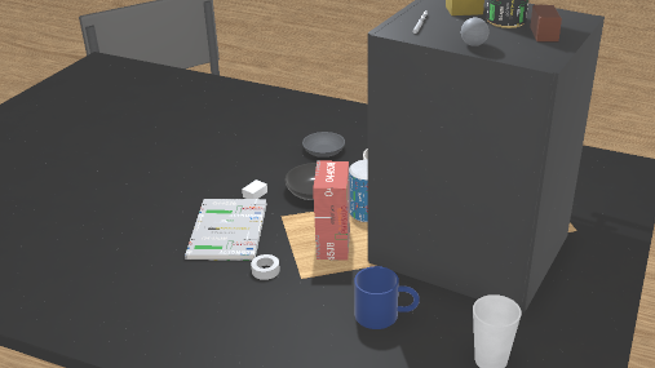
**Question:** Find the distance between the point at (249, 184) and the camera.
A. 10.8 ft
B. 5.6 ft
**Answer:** B. 5.6 ft

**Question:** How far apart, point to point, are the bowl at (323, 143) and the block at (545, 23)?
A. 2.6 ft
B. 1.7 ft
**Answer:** A. 2.6 ft

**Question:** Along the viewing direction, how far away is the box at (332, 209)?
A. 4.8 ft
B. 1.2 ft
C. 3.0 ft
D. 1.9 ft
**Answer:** A. 4.8 ft

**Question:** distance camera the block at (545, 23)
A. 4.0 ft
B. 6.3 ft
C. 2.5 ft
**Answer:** A. 4.0 ft

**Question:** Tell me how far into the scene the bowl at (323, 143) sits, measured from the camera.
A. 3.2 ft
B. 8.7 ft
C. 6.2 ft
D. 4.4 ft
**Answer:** C. 6.2 ft

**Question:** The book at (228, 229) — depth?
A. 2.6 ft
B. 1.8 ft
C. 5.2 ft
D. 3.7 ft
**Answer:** C. 5.2 ft

